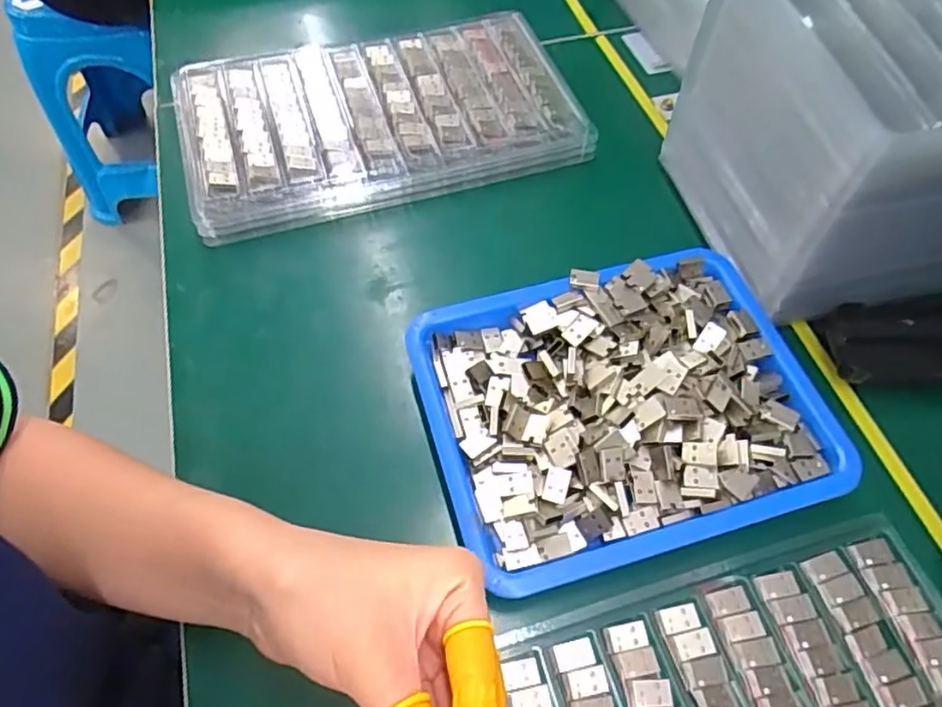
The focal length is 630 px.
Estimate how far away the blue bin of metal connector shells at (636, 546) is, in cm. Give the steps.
Edges: (456, 535), (837, 417)
Real size: about 22.9 cm
Apparent size = sqrt((837 - 456)^2 + (535 - 417)^2) = 399 px
Depth = focal length * real size / apparent size = 630 * 22.9 / 399 = 36.2 cm
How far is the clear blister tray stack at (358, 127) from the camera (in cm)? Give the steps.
Edges: (183, 164), (565, 81)
Real size: about 30.9 cm
Apparent size = sqrt((565 - 183)^2 + (164 - 81)^2) = 391 px
Depth = focal length * real size / apparent size = 630 * 30.9 / 391 = 49.8 cm
